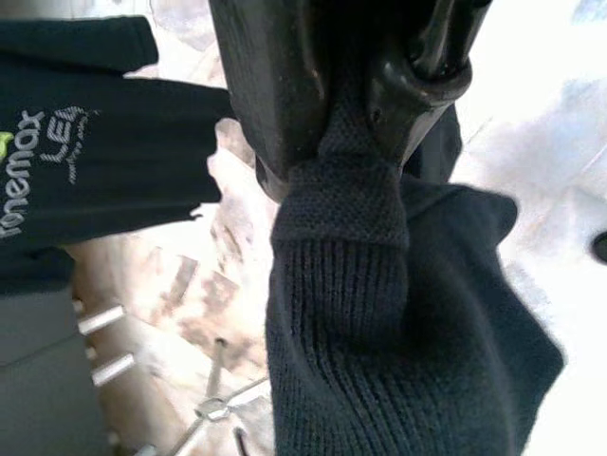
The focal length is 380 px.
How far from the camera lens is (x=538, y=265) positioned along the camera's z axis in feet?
2.403

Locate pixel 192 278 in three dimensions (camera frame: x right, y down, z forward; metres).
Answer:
(-0.333, 0.128, 1.153)

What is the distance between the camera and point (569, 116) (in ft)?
2.159

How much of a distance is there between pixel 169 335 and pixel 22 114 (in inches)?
36.41

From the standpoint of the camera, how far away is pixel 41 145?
0.528m

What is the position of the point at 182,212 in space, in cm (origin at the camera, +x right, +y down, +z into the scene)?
(-27.0, -5.6, 86.0)

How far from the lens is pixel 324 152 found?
0.205ft

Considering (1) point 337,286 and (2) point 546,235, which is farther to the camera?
(2) point 546,235

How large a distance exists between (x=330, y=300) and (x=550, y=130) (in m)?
0.787

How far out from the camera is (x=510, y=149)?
0.714 metres

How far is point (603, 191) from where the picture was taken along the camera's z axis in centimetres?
65.3

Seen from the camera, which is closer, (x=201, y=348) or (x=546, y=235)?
(x=546, y=235)

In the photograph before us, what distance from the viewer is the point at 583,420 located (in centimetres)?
74.7

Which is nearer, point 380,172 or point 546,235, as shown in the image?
point 380,172

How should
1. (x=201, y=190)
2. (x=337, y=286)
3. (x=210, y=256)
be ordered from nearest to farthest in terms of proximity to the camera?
(x=337, y=286)
(x=201, y=190)
(x=210, y=256)

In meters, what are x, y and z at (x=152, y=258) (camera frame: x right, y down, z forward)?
(-0.480, 0.071, 1.216)

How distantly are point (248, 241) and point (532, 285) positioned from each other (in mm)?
667

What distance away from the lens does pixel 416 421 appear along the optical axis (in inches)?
2.24

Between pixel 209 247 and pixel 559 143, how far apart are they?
2.836ft

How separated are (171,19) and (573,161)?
983 mm

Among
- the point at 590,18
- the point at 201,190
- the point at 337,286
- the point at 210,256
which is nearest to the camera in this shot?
the point at 337,286

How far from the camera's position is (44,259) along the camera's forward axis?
0.654 meters
